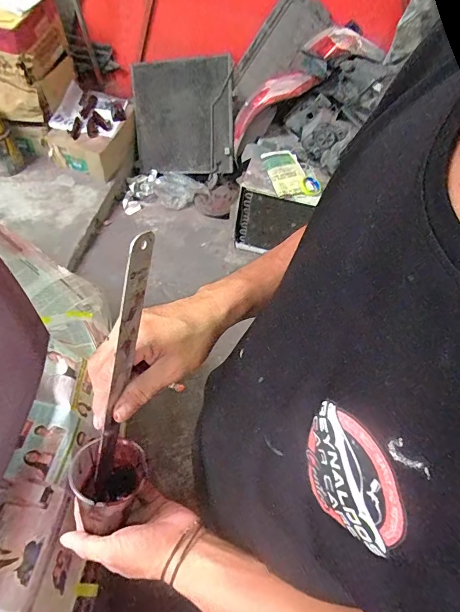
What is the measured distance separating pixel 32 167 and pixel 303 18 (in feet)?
4.222

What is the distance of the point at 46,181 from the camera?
1.815 metres

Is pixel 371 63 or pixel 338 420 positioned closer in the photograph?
pixel 338 420

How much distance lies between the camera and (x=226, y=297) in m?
0.406

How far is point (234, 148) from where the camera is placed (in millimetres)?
1732

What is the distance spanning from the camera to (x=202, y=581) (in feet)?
1.204

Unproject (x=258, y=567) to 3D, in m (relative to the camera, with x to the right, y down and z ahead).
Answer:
(0.026, 0.240, 0.364)

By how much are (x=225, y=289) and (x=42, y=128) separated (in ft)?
5.681

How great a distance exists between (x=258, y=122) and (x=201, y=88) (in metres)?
0.311

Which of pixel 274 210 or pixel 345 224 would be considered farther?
pixel 274 210

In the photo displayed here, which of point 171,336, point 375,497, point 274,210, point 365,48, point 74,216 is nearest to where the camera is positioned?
point 375,497

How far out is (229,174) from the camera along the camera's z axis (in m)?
1.833

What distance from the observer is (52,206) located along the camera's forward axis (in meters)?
1.791

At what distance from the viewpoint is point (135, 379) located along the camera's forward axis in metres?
0.371

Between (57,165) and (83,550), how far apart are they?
1768mm

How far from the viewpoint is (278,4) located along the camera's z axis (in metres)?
1.354

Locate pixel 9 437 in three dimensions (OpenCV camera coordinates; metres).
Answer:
(-0.389, 0.231, 0.698)

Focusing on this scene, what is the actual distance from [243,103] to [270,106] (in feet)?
0.490

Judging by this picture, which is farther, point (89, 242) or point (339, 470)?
point (89, 242)

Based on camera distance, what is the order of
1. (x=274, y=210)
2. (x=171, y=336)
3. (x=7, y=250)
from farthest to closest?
(x=274, y=210) → (x=7, y=250) → (x=171, y=336)

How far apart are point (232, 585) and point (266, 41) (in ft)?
5.390

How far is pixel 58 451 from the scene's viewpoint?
613 mm

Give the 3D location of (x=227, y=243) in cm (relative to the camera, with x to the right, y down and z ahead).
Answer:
(-1.2, -28.8, 182.8)
